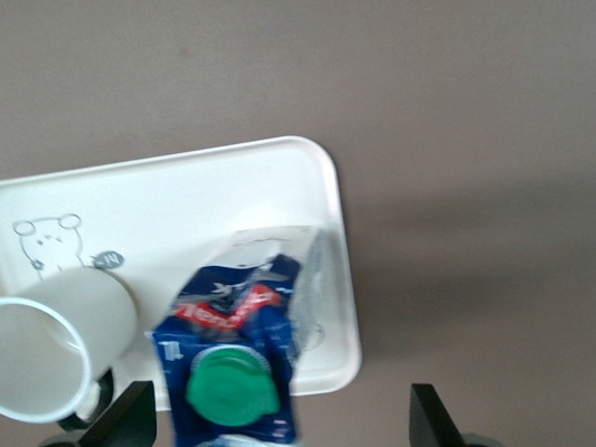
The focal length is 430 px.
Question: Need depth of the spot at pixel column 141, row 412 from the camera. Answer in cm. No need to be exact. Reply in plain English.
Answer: The distance from the camera to the spot at pixel column 141, row 412 is 14 centimetres.

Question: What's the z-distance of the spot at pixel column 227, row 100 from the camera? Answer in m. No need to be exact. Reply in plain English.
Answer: The camera is separated from the spot at pixel column 227, row 100 by 0.34 metres.

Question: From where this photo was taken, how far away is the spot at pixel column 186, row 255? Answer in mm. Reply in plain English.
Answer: The spot at pixel column 186, row 255 lies at roughly 367 millimetres from the camera.

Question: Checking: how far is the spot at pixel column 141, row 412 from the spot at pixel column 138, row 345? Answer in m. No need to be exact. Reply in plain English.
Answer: The Euclidean distance from the spot at pixel column 141, row 412 to the spot at pixel column 138, row 345 measures 0.27 metres.

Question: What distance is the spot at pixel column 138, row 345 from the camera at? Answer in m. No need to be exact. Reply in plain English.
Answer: The range from the camera to the spot at pixel column 138, row 345 is 0.39 metres.

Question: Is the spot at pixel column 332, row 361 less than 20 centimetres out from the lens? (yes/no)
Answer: no

